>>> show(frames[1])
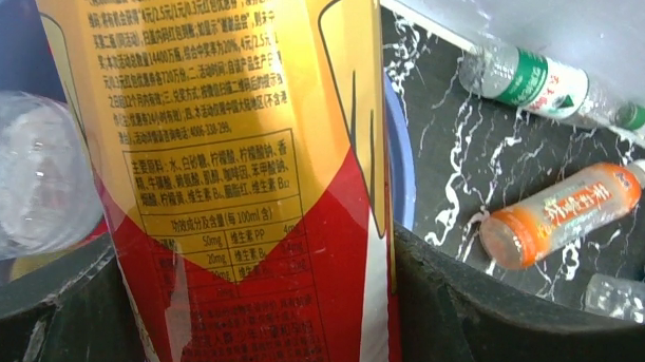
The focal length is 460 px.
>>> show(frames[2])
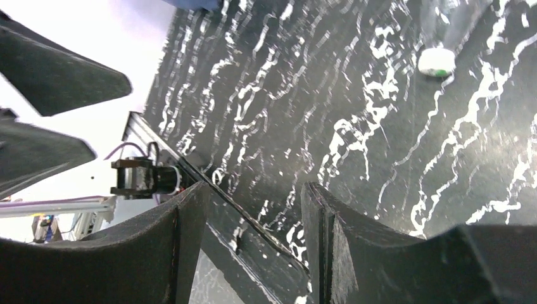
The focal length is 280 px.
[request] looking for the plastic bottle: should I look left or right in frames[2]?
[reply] right
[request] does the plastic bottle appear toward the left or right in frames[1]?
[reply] right
